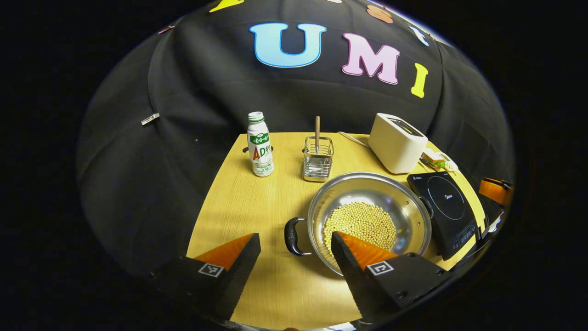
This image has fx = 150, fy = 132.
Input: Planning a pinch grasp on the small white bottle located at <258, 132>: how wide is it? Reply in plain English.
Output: 0.05 m wide.
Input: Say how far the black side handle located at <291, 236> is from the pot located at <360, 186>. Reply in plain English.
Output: The distance is about 0.21 m.
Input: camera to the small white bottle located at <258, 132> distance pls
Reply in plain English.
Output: Around 0.33 m.
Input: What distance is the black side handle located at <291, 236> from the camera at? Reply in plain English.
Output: About 0.21 m.
